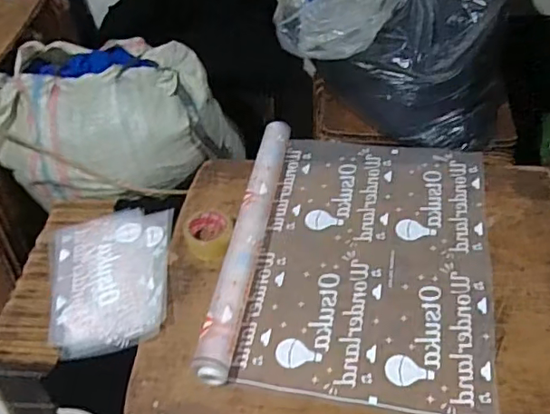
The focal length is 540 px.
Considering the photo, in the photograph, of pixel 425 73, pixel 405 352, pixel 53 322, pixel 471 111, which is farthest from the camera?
pixel 471 111

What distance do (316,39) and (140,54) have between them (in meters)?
0.414

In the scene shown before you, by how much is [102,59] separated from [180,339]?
2.085ft

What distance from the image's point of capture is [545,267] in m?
0.962

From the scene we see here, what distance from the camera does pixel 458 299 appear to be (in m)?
0.943

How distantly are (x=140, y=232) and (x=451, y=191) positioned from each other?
25.69 inches

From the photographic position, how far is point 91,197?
3.876ft

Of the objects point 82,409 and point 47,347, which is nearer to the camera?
point 47,347

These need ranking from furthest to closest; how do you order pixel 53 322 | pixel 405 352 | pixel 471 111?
pixel 471 111 > pixel 53 322 > pixel 405 352

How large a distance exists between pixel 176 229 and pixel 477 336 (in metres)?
0.600

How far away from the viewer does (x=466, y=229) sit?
3.413 ft

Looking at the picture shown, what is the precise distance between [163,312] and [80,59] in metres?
0.606

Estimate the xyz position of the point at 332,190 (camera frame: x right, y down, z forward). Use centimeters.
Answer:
(12.2, -3.6, 114.1)

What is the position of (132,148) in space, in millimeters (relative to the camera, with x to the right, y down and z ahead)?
(-292, -120, 1105)

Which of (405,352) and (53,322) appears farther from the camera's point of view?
(53,322)

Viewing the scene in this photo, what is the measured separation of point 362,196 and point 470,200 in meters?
0.217

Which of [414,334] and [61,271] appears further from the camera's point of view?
[61,271]

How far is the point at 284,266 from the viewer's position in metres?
1.018

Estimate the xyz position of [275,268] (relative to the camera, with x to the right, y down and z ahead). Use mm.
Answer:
(0, 116, 1015)

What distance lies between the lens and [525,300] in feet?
3.025

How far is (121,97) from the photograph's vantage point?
3.659 ft

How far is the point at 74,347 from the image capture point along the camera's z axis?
943mm

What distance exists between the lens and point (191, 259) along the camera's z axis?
1032mm
